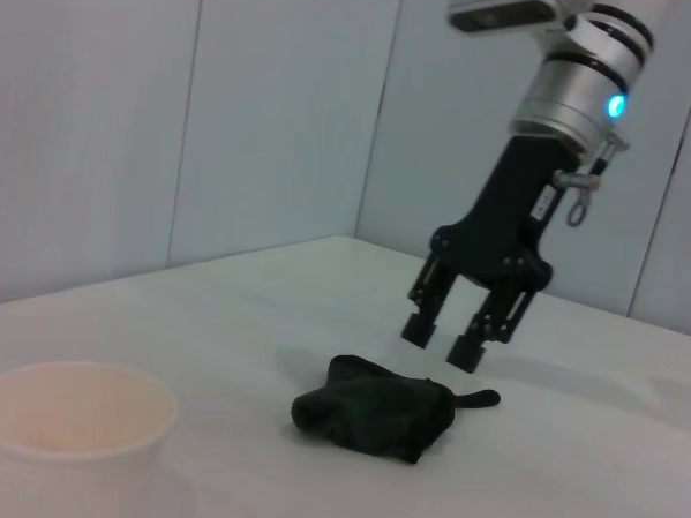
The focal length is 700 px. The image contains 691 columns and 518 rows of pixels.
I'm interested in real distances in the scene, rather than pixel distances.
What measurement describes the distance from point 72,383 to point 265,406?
7.29 inches

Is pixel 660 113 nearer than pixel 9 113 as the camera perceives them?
No

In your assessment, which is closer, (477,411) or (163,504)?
(163,504)

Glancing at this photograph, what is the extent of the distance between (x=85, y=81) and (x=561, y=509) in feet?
1.516

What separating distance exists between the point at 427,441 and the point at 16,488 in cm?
25.5

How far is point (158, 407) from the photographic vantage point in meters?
0.296

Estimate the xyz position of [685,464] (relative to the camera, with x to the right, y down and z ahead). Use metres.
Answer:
(0.240, 0.145, 0.502)

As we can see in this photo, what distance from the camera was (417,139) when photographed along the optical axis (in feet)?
3.236

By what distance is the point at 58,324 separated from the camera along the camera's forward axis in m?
0.525

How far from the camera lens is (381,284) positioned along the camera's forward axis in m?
0.805

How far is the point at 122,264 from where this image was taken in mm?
658

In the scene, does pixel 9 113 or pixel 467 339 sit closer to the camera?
pixel 467 339

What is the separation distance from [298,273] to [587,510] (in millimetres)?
434

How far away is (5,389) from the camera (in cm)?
26.7

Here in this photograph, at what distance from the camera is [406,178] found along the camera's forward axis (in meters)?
1.003

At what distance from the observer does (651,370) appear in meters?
0.691

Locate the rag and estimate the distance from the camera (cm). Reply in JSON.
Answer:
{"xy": [373, 407], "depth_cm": 43.9}

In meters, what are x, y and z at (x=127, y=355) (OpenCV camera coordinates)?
(-0.154, 0.069, 0.498)
